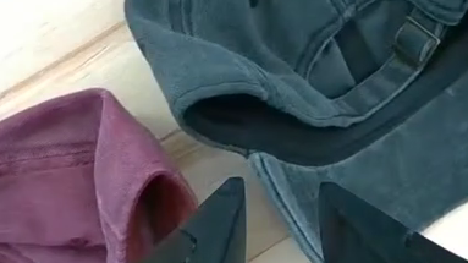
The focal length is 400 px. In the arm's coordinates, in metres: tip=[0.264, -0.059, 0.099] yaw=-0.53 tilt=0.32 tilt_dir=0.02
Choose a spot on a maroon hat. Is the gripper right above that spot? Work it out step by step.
Maroon hat: at (17, 198)
Going straight down, the gripper lands at: (256, 167)
Gap right in the picture ≈ -0.091 m
Gap up in the picture ≈ -0.021 m
Picture right, in the arm's axes = (cos(yaw), sin(yaw)) = (cos(-0.53), sin(-0.53)) = (0.863, -0.506)
Picture up, in the arm's axes = (-sin(yaw), cos(yaw)) = (0.506, 0.863)
Move = gap right · picture right + gap up · picture up = -0.091 · (0.863, -0.506) + (-0.021) · (0.506, 0.863) = (-0.089, 0.028) m
Goal = tip + move = (0.264, -0.059) + (-0.089, 0.028) = (0.175, -0.031) m
Length of the move = √((-0.089)² + 0.028²) = 0.093 m
Lined up (within 0.02 m)? 0.093 ≥ 0.02, so no
